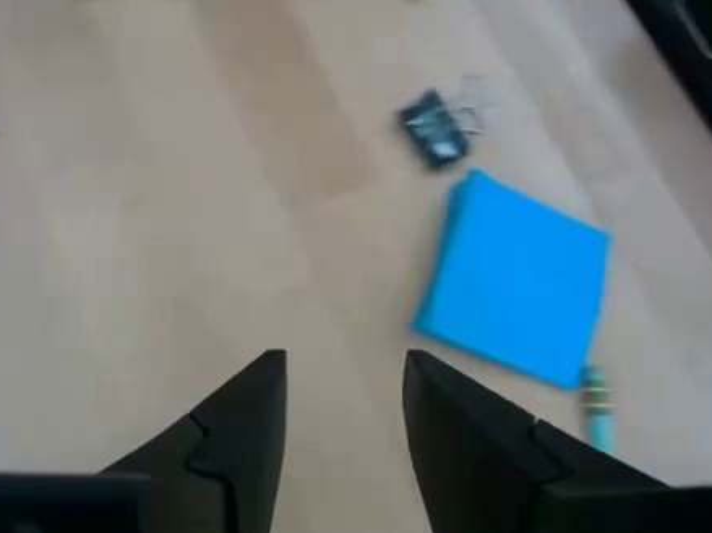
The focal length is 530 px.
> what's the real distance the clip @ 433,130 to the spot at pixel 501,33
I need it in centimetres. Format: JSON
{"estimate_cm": 7.9}
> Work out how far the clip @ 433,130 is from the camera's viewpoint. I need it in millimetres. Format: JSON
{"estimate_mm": 252}
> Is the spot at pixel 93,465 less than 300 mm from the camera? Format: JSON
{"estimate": true}
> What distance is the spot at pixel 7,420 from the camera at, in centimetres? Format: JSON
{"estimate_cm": 17.7}
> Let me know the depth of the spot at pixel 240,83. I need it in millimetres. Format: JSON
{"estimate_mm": 241}
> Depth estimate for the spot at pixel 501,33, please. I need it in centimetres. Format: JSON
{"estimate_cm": 28.7}
